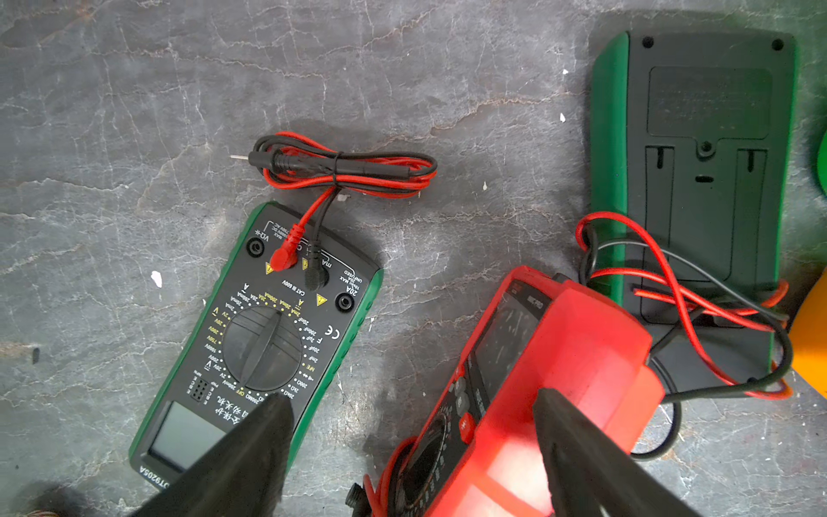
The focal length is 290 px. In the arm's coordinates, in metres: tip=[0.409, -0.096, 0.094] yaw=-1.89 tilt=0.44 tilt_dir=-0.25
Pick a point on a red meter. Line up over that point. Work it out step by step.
Red meter: at (552, 336)
Spot straight below the gripper: (417, 329)
Offset right in the image ≈ 0.047 m
Offset up in the image ≈ 0.023 m (as if seen from straight overhead; perspective puts the point's pixel below the landing spot)
Image right, in the arm's axes = (cos(yaw), sin(yaw)) = (cos(-1.89), sin(-1.89)) = (-0.314, -0.949)
Image up, in the arm's axes = (-sin(yaw), cos(yaw)) = (0.949, -0.314)
Move = offset right * image right + offset up * image up = 0.047 * (-0.314, -0.949) + 0.023 * (0.949, -0.314) = (0.007, -0.052) m
Goal = tip + move = (0.409, -0.096) + (0.007, -0.052) = (0.416, -0.148) m
Distance to move = sqrt(0.007^2 + (-0.052)^2) = 0.052 m
Already lined up (within 0.02 m)? 0.052 >= 0.02, so no
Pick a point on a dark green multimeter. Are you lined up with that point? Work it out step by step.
Dark green multimeter: at (274, 332)
Spot straight below the gripper: (417, 329)
Offset right in the image ≈ -0.077 m
Offset up in the image ≈ 0.006 m
Image right, in the arm's axes = (cos(yaw), sin(yaw)) = (cos(-1.89), sin(-1.89)) = (-0.314, -0.949)
Image up, in the arm's axes = (-sin(yaw), cos(yaw)) = (0.949, -0.314)
Move = offset right * image right + offset up * image up = -0.077 * (-0.314, -0.949) + 0.006 * (0.949, -0.314) = (0.030, 0.071) m
Goal = tip + move = (0.409, -0.096) + (0.030, 0.071) = (0.439, -0.025) m
Distance to move = sqrt(0.030^2 + 0.071^2) = 0.077 m
Lined up (within 0.02 m)? 0.077 >= 0.02, so no
